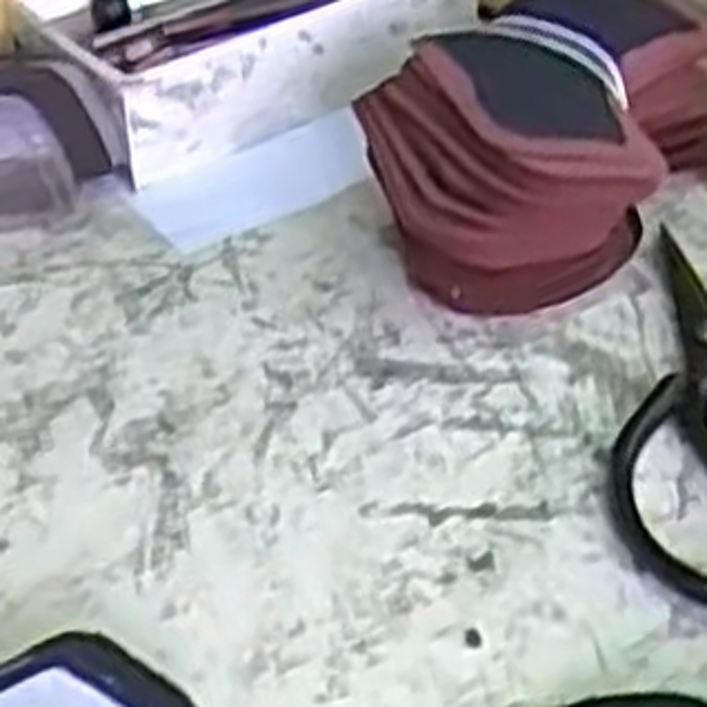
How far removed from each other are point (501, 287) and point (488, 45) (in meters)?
0.098

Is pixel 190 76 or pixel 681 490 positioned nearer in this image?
pixel 681 490

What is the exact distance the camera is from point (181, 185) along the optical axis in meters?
0.648

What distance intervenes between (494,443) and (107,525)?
12.7 centimetres

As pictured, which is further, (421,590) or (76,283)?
(76,283)

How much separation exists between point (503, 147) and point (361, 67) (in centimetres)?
15.3

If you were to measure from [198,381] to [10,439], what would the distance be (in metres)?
0.066

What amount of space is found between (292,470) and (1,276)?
15.4 cm

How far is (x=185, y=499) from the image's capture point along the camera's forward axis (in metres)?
0.509

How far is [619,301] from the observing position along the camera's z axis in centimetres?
57.3

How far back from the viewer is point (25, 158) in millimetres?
609

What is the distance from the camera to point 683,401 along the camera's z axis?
0.529m

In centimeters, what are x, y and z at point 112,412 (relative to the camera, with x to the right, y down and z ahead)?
(-8.1, 2.0, 53.9)

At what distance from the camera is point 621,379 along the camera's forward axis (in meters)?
0.542

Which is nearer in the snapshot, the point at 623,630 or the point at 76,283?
the point at 623,630

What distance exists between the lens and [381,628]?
1.530 feet

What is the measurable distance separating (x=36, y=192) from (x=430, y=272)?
0.555 feet

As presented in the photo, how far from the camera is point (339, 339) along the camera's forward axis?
22.33 inches

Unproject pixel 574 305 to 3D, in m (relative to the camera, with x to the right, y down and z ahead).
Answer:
(0.080, -0.017, 0.569)

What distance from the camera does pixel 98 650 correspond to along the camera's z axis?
42.3cm

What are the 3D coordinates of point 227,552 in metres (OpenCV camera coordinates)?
(-0.038, 0.060, 0.492)

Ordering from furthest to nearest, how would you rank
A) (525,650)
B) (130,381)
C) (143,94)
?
(143,94), (130,381), (525,650)

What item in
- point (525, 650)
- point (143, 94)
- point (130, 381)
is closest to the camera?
point (525, 650)
